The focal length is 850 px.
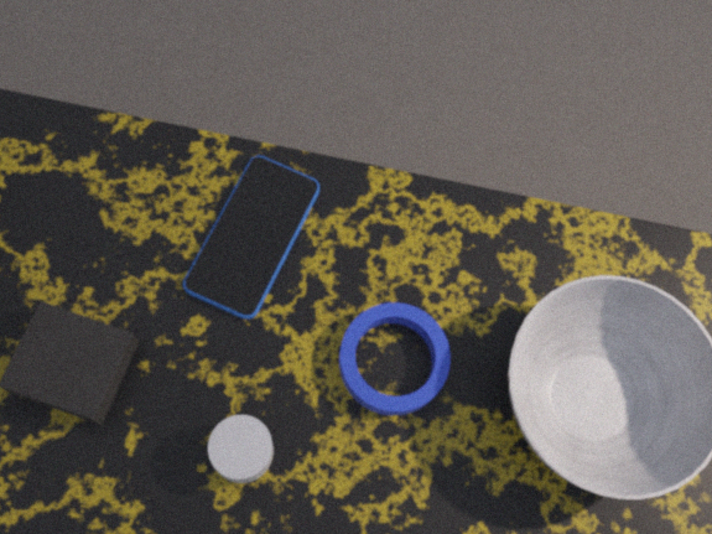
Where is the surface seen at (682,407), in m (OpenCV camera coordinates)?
(0.306, 0.131, 0.787)

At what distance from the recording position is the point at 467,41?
6.399 feet

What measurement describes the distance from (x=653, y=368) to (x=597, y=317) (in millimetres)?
73

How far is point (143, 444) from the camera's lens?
30.45 inches

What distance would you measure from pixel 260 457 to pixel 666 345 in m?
0.40

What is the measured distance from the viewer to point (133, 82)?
73.00 inches

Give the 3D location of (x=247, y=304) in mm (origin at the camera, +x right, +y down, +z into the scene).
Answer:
(-104, 35, 813)

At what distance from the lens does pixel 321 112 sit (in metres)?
1.86

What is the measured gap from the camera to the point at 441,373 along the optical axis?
789 millimetres

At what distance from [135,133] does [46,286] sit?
0.18 meters

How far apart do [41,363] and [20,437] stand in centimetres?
7.2

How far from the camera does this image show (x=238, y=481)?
75.1 cm

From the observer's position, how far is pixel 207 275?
0.82 meters

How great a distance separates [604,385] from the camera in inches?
32.16

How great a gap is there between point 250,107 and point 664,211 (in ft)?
3.07

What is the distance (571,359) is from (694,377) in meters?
0.11

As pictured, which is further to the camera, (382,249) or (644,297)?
(382,249)

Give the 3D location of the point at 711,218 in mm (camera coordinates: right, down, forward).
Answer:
(785, -107, 1850)

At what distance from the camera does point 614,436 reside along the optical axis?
80.1 cm
